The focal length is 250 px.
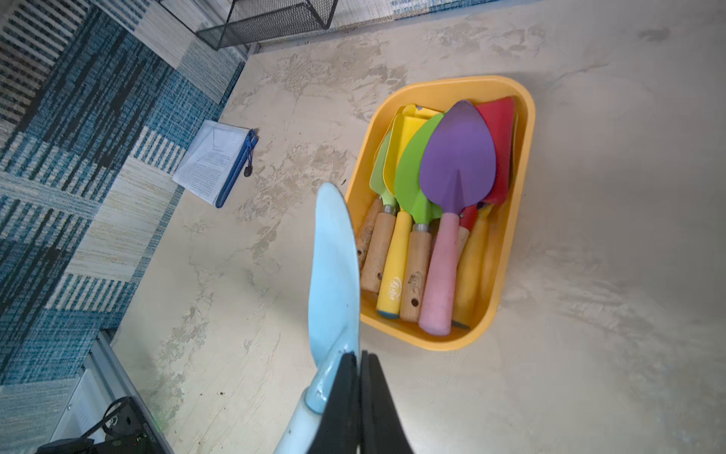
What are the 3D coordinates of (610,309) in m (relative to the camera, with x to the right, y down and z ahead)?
(0.211, 0.066, 0.213)

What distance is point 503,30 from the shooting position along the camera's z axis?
0.342 metres

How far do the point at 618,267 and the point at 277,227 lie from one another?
16.24 inches

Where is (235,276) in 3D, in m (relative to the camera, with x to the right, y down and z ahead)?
(-0.209, 0.082, 0.435)

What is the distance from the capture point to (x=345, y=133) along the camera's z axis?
41.7cm

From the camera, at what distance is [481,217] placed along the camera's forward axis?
26.1cm

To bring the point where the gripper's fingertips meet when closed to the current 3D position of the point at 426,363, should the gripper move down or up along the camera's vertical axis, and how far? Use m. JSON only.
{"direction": "down", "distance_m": 0.083}

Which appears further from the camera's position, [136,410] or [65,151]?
[65,151]

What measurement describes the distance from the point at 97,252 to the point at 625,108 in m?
0.905

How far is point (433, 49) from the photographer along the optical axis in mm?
385

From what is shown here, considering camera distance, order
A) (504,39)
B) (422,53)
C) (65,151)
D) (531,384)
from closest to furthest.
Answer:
(531,384)
(504,39)
(422,53)
(65,151)

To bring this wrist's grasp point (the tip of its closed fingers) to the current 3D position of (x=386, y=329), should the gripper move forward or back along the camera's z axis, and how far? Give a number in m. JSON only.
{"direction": "forward", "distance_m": 0.131}

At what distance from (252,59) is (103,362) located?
728 millimetres

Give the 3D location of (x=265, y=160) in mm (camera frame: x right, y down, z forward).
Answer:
(-180, -114, 493)

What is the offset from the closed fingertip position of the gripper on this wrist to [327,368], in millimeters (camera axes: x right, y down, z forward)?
(-13, 2, 6)

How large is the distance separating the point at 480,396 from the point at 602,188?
0.702 feet

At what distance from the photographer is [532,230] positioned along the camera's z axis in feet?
0.839

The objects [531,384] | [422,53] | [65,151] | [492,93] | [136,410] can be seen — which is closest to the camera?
[531,384]

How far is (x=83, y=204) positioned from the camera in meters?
0.524

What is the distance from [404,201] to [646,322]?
8.52 inches

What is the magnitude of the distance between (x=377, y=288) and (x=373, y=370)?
0.182 meters

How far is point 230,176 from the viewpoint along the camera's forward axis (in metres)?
0.513

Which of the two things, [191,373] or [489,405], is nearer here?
[489,405]

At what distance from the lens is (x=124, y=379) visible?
1.609ft

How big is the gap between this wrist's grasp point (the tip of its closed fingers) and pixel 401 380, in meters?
0.206

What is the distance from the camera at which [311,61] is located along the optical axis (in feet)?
1.720

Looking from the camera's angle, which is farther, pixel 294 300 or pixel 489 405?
pixel 294 300
